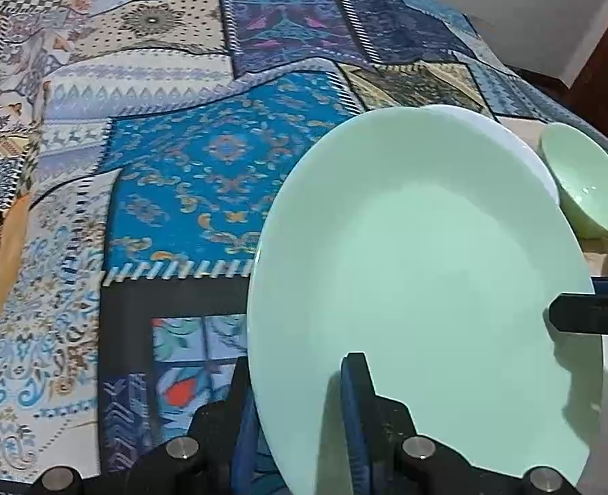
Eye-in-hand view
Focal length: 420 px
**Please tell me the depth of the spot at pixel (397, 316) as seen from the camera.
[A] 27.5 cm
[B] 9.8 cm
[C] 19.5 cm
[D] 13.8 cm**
D

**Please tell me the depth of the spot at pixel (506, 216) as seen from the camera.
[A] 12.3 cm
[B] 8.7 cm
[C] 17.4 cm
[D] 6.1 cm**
C

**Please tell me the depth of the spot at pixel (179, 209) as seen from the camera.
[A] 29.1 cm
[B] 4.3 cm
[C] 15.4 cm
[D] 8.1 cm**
A

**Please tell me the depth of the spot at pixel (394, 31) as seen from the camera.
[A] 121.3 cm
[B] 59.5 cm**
B

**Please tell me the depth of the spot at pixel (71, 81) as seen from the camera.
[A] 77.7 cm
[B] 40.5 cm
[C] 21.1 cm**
B

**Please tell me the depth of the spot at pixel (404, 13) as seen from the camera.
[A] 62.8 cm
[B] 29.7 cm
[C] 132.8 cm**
A

